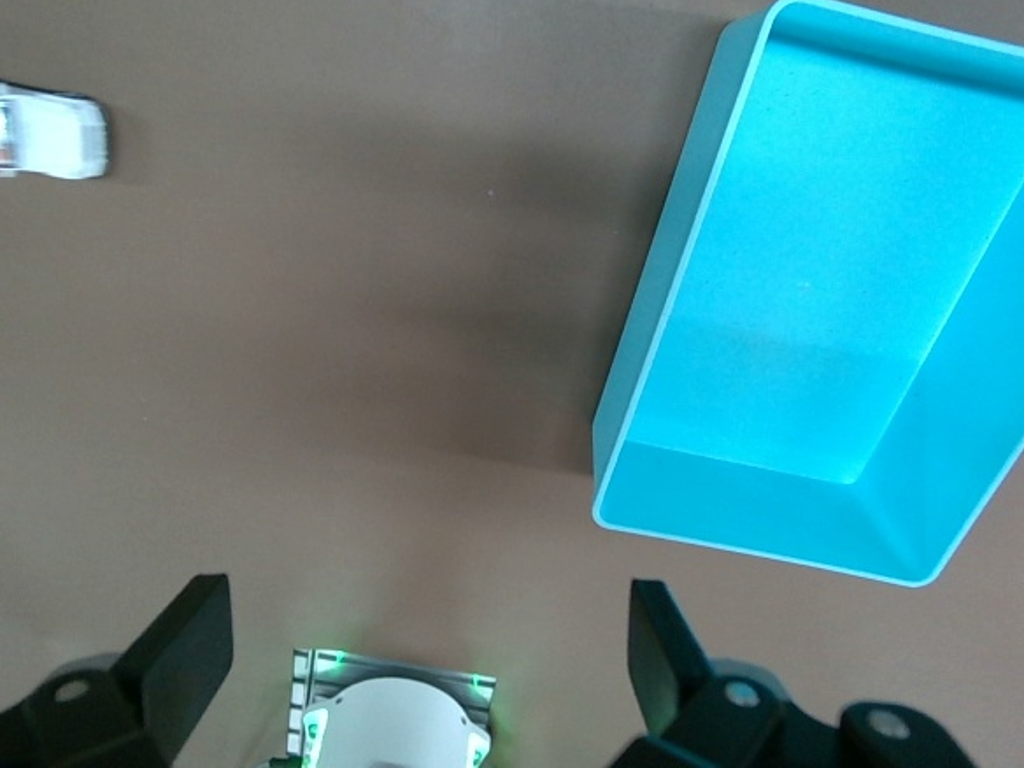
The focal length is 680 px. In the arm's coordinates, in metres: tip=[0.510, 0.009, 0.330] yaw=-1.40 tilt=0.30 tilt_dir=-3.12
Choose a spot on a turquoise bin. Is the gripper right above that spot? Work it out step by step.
Turquoise bin: at (821, 391)
Where the gripper would land: (481, 242)
Offset right in the picture ≈ 0.254 m
Offset up in the picture ≈ -0.116 m
Picture right, in the arm's axes = (cos(yaw), sin(yaw)) = (cos(-1.40), sin(-1.40)) = (0.170, -0.985)
Picture up, in the arm's axes = (-sin(yaw), cos(yaw)) = (0.985, 0.170)
Move = offset right · picture right + offset up · picture up = 0.254 · (0.170, -0.985) + (-0.116) · (0.985, 0.170) = (-0.071, -0.270) m
Goal = tip + move = (0.510, 0.009) + (-0.071, -0.270) = (0.439, -0.261) m
Distance to move = √((-0.071)² + (-0.270)²) = 0.279 m
Lined up (within 0.02 m)? 0.279 ≥ 0.02, so no
